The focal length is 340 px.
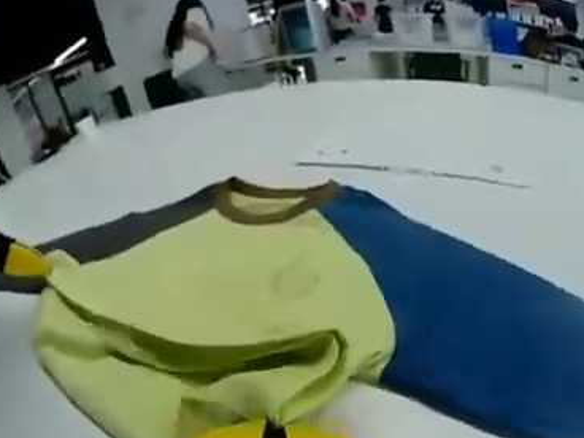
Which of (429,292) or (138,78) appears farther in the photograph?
(138,78)

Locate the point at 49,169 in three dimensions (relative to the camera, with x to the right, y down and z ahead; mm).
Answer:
(-845, -216, 964)

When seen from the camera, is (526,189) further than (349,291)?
Yes

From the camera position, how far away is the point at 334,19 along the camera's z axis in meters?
3.89

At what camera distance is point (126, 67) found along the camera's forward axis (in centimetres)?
279.6

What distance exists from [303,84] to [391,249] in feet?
2.72

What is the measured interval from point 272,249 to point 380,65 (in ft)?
7.64

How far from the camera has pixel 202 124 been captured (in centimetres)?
77.7

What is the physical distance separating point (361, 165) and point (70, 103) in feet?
19.60

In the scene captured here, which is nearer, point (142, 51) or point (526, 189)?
point (526, 189)

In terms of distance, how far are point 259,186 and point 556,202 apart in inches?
13.10

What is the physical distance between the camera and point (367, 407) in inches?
6.09

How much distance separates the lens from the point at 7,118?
3942 millimetres

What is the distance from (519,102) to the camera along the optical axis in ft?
1.96

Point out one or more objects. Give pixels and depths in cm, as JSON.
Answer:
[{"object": "garment", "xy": [235, 307], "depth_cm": 22.4}]

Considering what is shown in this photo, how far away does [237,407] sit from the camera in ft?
0.40

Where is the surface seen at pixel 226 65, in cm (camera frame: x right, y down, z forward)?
(-52.4, -129.9, 257.6)

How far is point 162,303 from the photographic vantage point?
23.4cm
